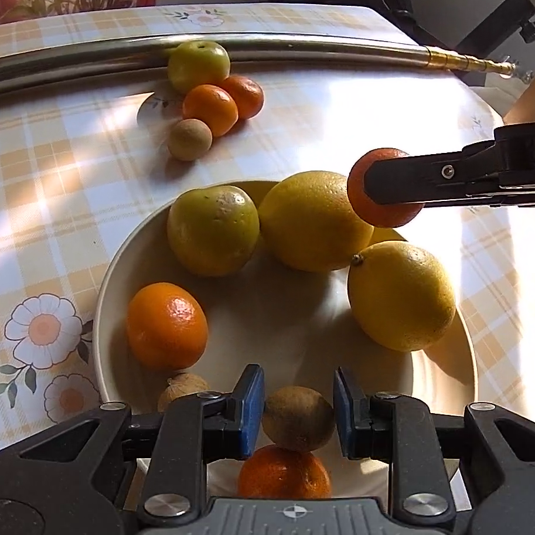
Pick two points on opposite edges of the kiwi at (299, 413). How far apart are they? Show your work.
True size ≈ 2.1 cm
Endpoints: (293, 450), (304, 387)
Size in the image = √((304 − 293)² + (450 − 387)²) = 64 px
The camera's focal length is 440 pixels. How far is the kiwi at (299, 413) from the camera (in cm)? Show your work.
Depth = focal length × true size / size in the image = 440 × 2.1 / 64 = 14.4 cm
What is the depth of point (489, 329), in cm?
28.7
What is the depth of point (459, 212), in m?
0.35
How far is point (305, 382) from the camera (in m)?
0.21
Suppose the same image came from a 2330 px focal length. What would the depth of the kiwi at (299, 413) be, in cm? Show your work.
Depth = focal length × true size / size in the image = 2330 × 2.1 / 64 = 76.5 cm
